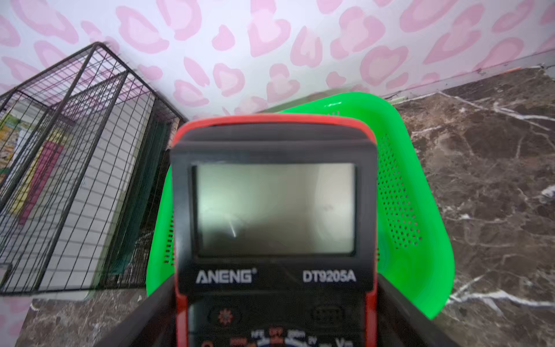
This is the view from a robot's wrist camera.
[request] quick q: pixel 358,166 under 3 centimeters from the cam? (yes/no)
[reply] no
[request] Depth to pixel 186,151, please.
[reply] 6.3 centimeters
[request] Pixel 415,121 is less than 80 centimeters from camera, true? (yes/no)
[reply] yes
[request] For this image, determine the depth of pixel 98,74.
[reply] 32.6 centimeters
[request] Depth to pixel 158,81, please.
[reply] 35.2 centimeters
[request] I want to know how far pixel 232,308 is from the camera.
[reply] 6.5 centimeters
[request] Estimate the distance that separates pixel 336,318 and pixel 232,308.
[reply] 3.5 centimeters
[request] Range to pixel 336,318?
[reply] 6.6 centimeters
